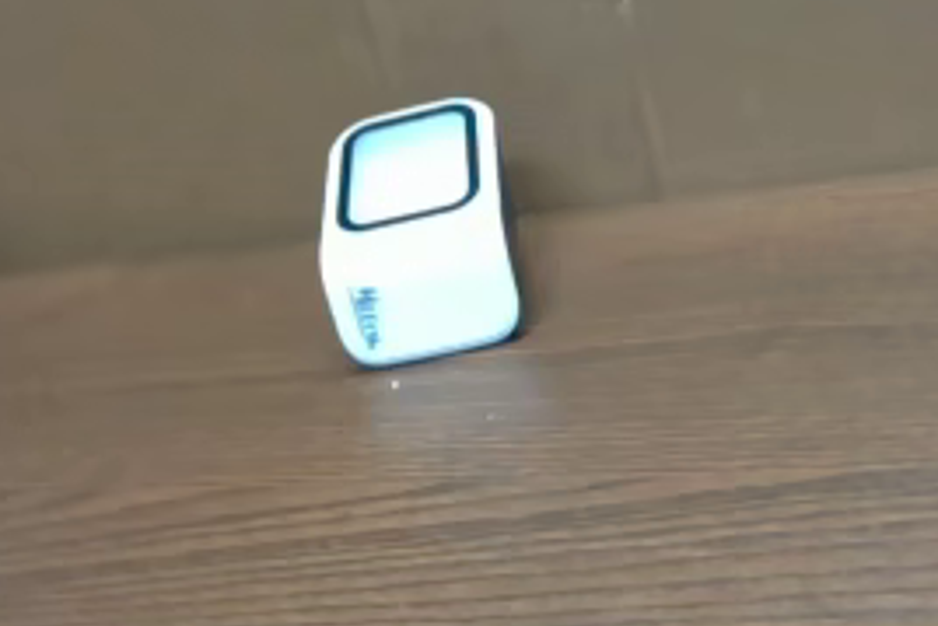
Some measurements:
To pick up the small white boxy scanner, how wide is it across? (in mm)
=> Maybe 89 mm.
From the camera, how far is the small white boxy scanner? (in mm)
=> About 531 mm.
